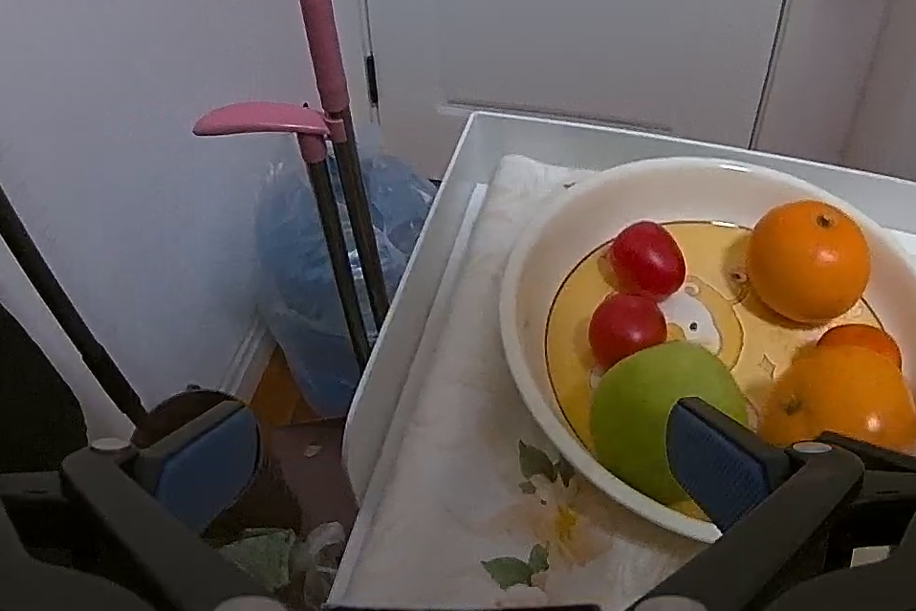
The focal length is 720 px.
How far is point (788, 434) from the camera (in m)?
0.214
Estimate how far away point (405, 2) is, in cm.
125.7
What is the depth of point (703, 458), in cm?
12.0
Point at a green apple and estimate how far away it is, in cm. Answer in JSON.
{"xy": [643, 386], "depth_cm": 22.1}
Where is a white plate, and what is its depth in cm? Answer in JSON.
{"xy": [686, 187], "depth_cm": 33.5}
